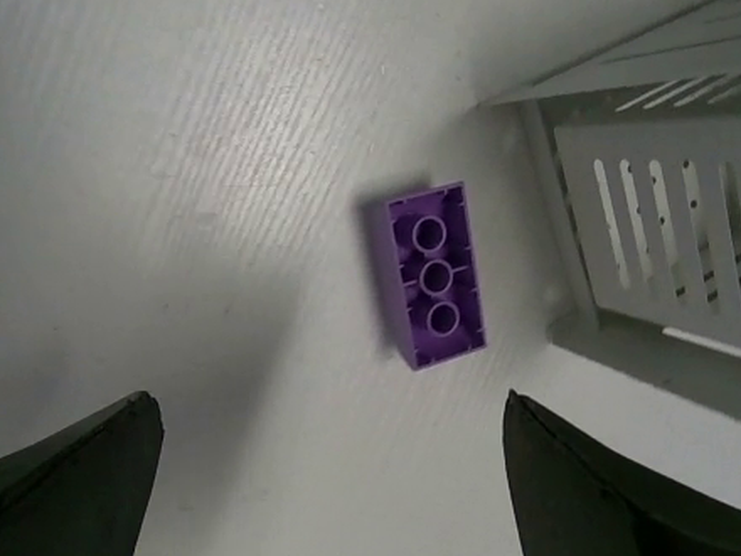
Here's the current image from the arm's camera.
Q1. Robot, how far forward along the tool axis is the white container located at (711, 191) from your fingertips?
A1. 6.6 centimetres

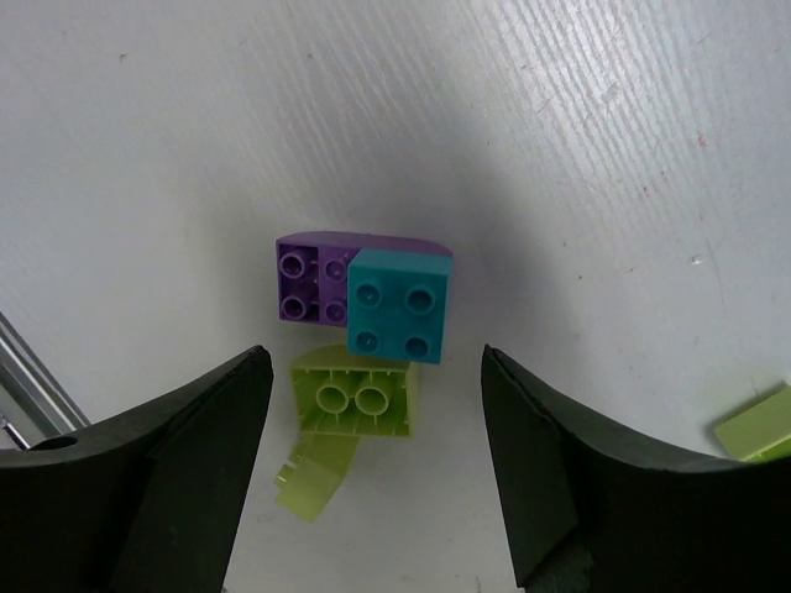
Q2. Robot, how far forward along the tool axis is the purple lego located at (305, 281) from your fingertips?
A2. 3.9 centimetres

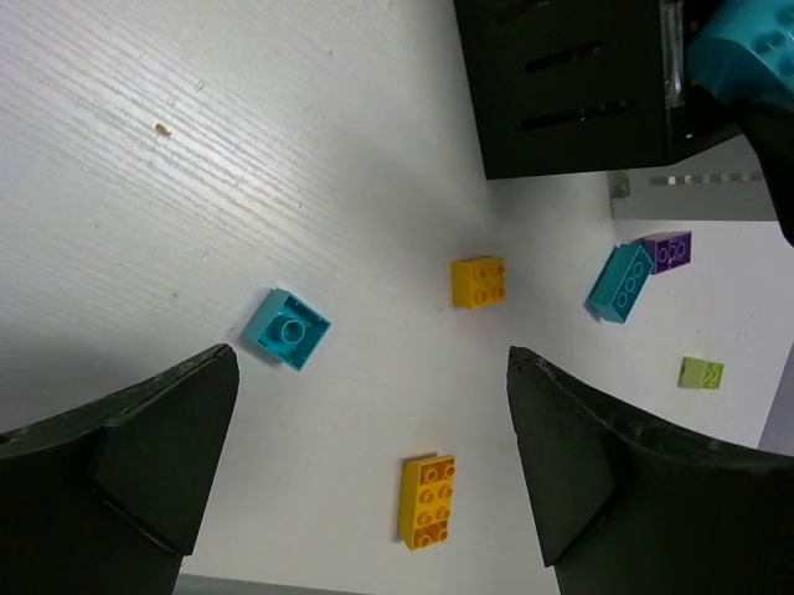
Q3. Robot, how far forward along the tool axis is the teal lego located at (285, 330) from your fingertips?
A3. 7.3 centimetres

